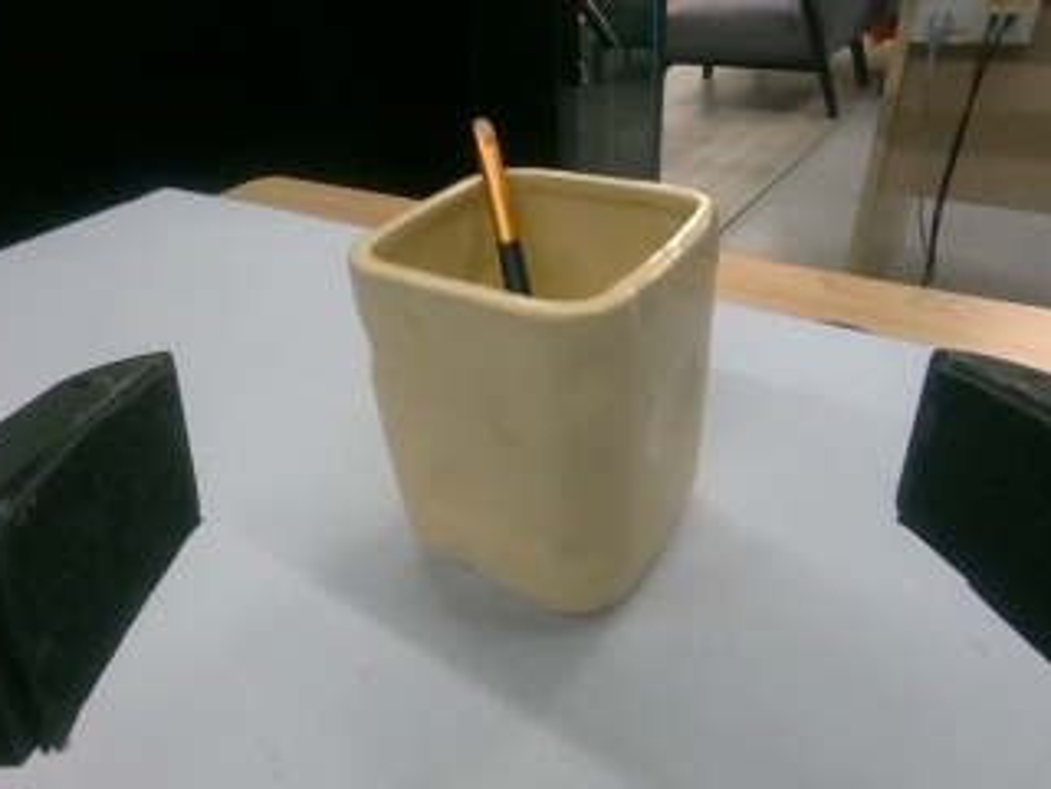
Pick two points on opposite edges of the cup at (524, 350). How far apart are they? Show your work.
True size ≈ 13.5 cm
Edges: (505, 587), (540, 168)
Apparent size = √((540 − 505)² + (587 − 168)²) = 420 px
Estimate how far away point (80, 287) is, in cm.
46.5
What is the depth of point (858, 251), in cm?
148.4
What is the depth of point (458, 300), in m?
0.17
